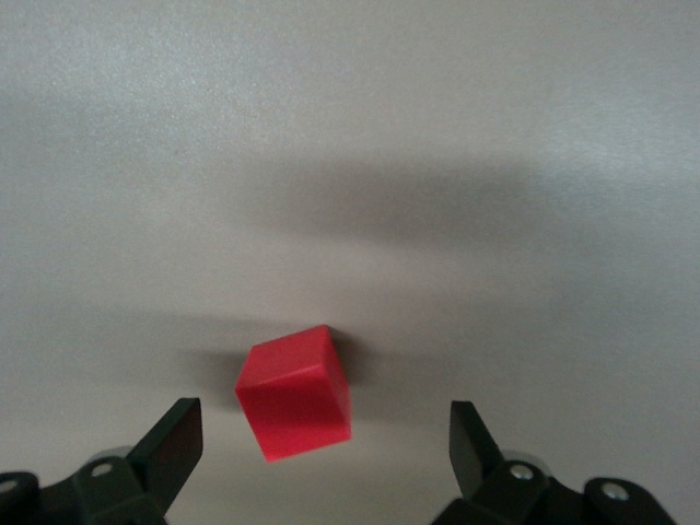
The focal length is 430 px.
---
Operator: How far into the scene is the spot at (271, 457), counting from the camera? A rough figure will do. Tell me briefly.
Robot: Approximately 16 cm.
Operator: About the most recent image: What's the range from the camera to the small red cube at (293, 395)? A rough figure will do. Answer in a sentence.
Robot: The camera is 15 cm from the small red cube at (293, 395).
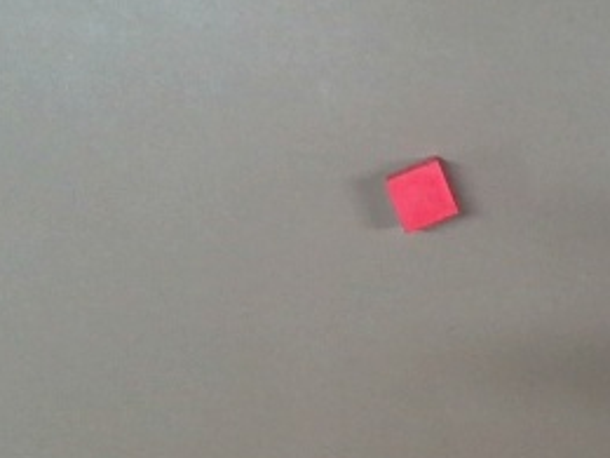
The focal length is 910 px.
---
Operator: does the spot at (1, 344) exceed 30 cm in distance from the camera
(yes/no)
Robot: yes
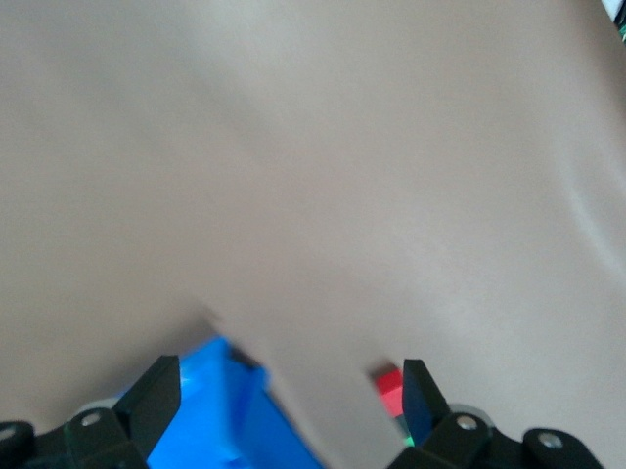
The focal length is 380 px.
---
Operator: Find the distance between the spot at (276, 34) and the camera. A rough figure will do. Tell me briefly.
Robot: About 35 cm from the camera.
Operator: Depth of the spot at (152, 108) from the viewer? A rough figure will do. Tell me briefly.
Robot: 37 cm.
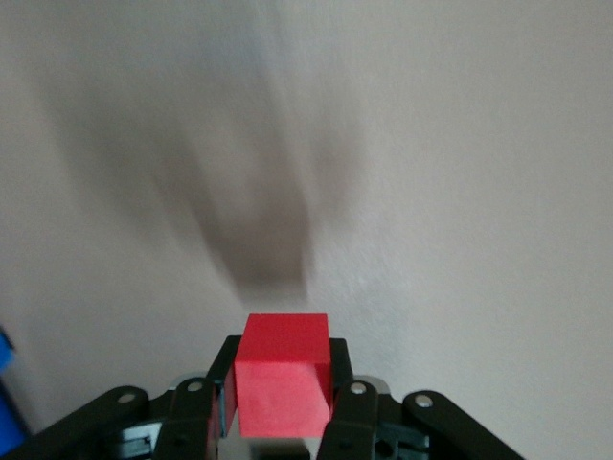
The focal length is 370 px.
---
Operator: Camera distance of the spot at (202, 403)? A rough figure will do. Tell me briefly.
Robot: Around 11 cm.
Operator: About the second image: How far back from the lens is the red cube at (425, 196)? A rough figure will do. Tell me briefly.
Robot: Approximately 57 cm.
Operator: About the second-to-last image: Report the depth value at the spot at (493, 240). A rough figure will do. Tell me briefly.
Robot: Estimated at 41 cm.
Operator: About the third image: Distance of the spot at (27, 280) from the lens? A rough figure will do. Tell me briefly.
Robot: Depth: 41 cm.
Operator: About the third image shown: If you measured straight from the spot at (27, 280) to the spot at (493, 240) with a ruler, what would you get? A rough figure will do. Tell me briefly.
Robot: 51 cm or so.
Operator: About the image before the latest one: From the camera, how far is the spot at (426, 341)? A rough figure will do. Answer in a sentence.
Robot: The camera is 44 cm from the spot at (426, 341).
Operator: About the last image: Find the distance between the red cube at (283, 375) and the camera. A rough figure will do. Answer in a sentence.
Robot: The camera is 13 cm from the red cube at (283, 375).
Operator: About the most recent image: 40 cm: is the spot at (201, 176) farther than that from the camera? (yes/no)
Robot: no
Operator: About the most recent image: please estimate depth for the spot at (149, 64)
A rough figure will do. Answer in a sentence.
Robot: The camera is 16 cm from the spot at (149, 64).
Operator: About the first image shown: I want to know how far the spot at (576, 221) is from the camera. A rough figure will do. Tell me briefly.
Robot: Maybe 18 cm.
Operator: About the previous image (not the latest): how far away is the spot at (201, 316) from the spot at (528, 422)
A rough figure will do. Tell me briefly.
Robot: ~42 cm
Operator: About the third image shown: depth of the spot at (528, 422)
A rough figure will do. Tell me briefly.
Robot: Approximately 46 cm.
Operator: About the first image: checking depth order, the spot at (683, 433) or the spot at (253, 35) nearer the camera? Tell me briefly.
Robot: Should be the spot at (253, 35).
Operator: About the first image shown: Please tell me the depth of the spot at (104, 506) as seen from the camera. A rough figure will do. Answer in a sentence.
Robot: It's roughly 9 cm from the lens.
